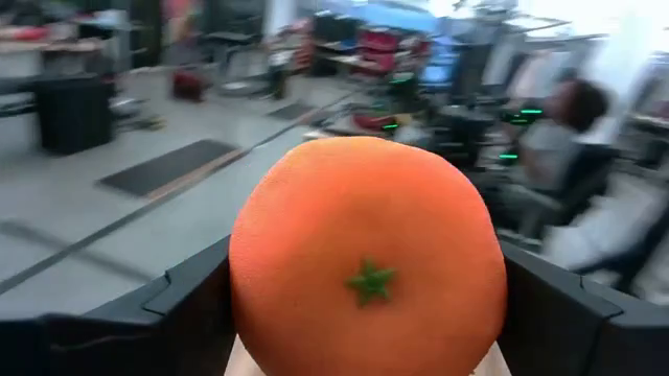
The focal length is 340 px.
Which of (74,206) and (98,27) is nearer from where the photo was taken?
(74,206)

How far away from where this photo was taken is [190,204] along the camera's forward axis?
2.390 m

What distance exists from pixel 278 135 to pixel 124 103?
1.629 m

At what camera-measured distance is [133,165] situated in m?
2.733

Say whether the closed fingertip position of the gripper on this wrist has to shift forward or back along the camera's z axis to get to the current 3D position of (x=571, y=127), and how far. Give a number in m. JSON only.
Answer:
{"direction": "forward", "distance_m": 1.655}

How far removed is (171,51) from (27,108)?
2341 millimetres

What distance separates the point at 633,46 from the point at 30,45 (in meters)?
5.673

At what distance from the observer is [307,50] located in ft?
16.962

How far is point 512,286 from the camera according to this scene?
0.265 feet

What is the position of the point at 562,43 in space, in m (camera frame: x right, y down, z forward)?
(2.700, -1.756, 3.984)

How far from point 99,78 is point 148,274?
201.6 centimetres

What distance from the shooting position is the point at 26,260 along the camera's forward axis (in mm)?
1666

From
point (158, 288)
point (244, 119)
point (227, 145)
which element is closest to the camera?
point (158, 288)

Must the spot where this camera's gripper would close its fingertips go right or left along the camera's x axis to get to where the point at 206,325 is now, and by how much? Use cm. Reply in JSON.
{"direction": "left", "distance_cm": 3.8}

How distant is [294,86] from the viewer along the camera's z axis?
556.7 centimetres

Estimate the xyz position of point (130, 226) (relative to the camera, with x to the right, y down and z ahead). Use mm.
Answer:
(-1264, 218, 2056)

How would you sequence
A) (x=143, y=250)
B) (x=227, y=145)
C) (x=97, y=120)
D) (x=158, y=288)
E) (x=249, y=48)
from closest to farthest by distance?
(x=158, y=288) < (x=143, y=250) < (x=97, y=120) < (x=227, y=145) < (x=249, y=48)

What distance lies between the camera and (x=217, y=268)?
0.078m

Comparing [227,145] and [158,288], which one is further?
[227,145]

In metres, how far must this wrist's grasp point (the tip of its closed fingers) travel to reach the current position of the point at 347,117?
2.025

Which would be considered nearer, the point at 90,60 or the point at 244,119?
the point at 90,60

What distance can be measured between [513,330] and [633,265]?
2.411ft

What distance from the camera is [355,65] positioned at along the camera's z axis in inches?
204.30

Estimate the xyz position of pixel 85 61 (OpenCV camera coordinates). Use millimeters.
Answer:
(-2244, -1157, 2984)

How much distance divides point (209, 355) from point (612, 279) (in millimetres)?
796

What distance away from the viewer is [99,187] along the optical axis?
236.7 centimetres

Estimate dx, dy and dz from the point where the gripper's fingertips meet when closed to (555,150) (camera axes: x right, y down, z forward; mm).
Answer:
(1176, -234, 1705)
